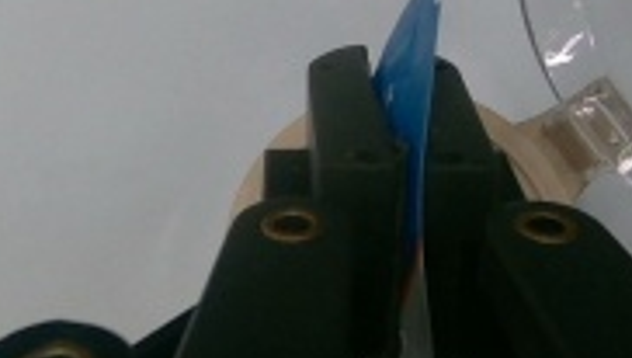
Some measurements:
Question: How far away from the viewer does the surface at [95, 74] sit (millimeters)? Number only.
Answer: 273

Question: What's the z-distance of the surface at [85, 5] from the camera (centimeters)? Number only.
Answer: 27.6

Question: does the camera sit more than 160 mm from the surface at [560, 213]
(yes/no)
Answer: no

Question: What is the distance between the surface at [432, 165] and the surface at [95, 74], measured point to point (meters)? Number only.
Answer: 0.210

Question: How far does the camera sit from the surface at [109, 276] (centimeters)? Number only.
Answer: 26.4

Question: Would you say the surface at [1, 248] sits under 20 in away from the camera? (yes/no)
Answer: yes

